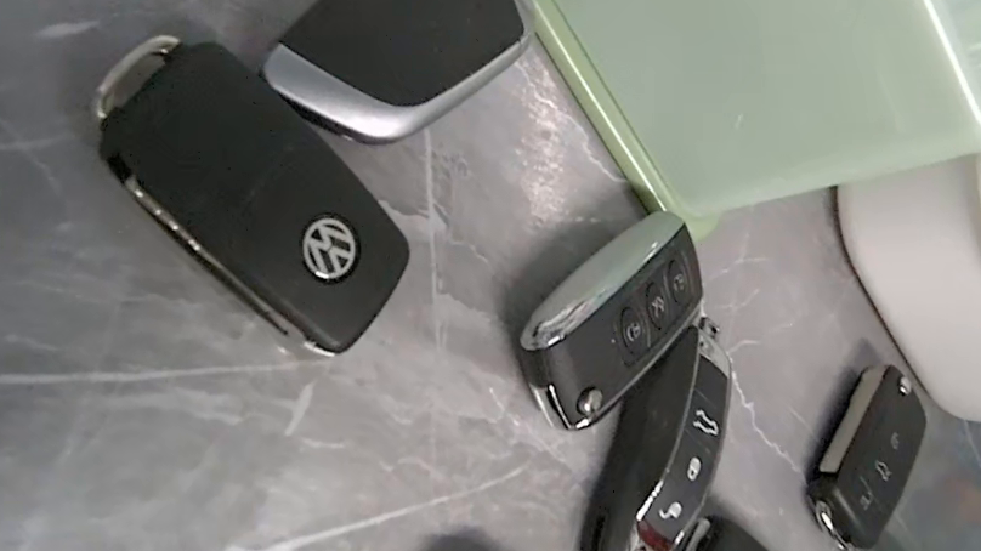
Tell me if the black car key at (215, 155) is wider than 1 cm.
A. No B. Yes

B

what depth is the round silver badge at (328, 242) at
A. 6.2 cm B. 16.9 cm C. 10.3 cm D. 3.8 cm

B

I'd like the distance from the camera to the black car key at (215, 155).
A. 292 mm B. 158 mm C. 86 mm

B

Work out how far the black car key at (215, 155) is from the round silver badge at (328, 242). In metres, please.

0.027 m.

